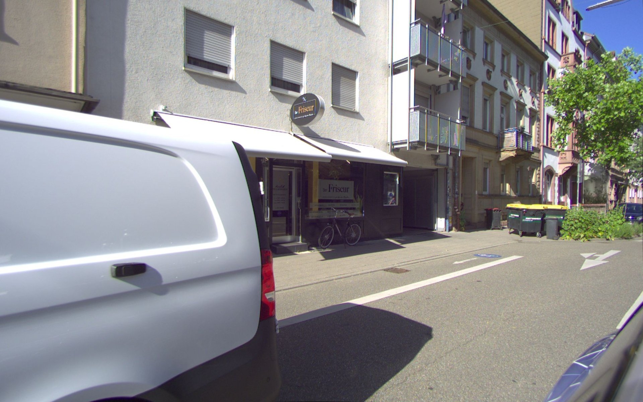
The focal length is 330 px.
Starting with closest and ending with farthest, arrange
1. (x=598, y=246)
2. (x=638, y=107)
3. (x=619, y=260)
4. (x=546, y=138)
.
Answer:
1. (x=619, y=260)
2. (x=598, y=246)
3. (x=638, y=107)
4. (x=546, y=138)

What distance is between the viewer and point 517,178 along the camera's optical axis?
2002 cm

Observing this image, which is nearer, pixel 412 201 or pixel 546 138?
pixel 412 201

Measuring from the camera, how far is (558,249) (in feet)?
34.7

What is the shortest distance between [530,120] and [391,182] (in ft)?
48.2

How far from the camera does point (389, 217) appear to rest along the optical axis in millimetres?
12143

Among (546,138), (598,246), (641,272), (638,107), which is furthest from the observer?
(546,138)

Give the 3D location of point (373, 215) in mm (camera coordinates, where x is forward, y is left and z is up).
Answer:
(11465, -1929, -623)

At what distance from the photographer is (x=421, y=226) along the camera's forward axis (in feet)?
52.4

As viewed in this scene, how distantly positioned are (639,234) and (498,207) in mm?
5659

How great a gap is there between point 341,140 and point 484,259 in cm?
510

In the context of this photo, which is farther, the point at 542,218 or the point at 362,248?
the point at 542,218

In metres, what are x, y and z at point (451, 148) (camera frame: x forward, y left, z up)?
(12.51, -5.06, 1.78)

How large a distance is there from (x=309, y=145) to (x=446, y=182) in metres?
9.13

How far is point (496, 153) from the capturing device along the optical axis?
18018 millimetres

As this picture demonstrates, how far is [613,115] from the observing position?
15086 mm

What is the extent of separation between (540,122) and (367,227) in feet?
60.7

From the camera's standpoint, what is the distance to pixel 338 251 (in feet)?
30.4

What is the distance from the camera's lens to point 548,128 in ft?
77.3

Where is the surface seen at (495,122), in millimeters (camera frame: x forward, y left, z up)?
(17989, -9646, 3878)

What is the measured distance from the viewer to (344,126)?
35.0ft

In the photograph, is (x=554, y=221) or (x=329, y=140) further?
(x=554, y=221)

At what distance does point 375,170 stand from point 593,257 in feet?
21.3
